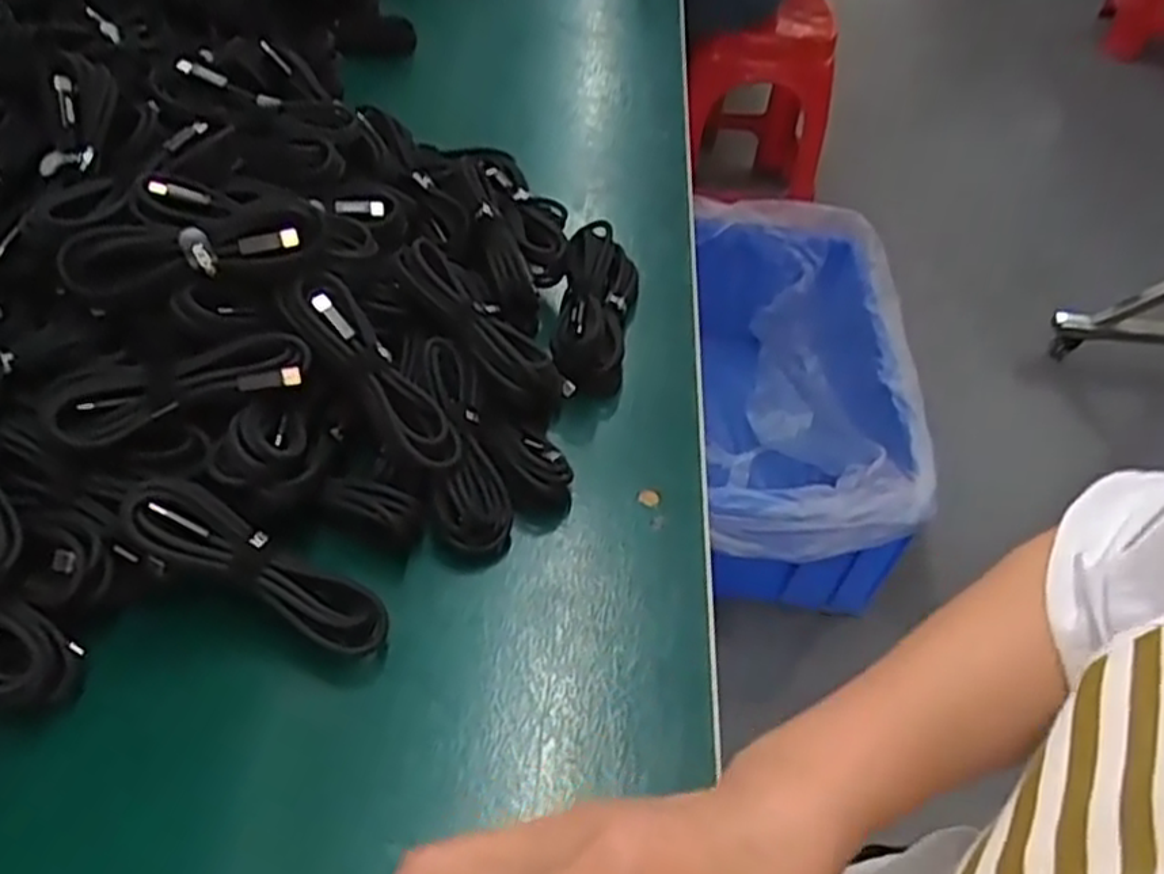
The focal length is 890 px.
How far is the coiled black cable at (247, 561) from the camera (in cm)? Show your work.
Opposite edges: (125, 495), (386, 632)
Physical size ~ 12.2 cm
Apparent size = sqrt((386 - 125)**2 + (632 - 495)**2) = 295 px
Distance = focal length * physical size / apparent size = 890 * 12.2 / 295 = 36.8 cm
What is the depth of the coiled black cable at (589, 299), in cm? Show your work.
Opposite edges: (604, 220), (574, 394)
Physical size ~ 10.3 cm
Apparent size = sqrt((604 - 574)**2 + (394 - 220)**2) = 177 px
Distance = focal length * physical size / apparent size = 890 * 10.3 / 177 = 51.8 cm
